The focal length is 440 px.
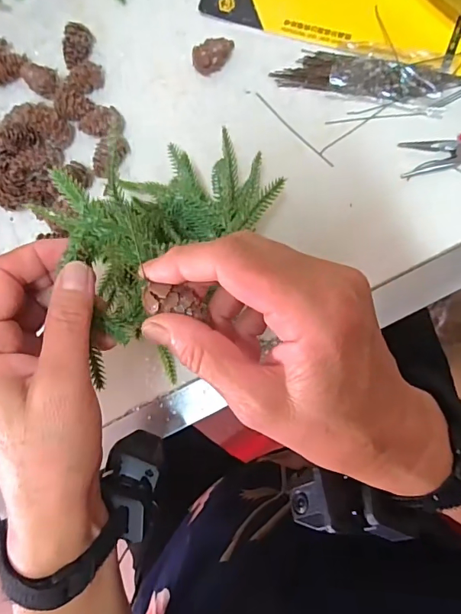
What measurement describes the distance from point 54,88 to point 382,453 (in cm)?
37.2

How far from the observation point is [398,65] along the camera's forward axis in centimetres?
35.5

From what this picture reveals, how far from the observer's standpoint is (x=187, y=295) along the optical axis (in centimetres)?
19.3

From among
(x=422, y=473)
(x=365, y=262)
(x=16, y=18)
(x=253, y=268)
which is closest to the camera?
(x=253, y=268)

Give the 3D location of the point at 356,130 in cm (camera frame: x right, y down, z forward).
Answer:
(9.8, -13.8, 35.9)

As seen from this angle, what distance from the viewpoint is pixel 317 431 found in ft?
0.567

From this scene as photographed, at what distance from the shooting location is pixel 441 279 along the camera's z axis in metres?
0.340

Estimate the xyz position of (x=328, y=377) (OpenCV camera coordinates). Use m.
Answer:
(0.036, 0.026, 0.165)

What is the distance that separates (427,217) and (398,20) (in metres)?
0.159

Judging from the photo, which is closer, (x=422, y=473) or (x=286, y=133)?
(x=422, y=473)

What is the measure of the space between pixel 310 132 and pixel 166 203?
0.458 feet

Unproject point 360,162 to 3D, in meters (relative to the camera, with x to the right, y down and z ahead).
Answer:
(0.101, -0.112, 0.357)

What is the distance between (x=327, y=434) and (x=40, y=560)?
143mm

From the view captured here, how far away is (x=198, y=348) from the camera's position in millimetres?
181

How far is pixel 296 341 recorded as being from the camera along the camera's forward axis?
0.164m

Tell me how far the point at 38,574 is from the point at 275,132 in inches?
13.36

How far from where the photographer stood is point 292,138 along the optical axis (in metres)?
0.363

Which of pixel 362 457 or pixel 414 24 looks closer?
pixel 362 457

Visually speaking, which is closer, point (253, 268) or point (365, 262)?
point (253, 268)

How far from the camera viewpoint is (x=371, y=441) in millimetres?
176

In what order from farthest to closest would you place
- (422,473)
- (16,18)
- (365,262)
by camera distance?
(16,18) > (365,262) > (422,473)

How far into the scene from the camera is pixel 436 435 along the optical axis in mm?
193

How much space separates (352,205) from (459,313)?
712 millimetres
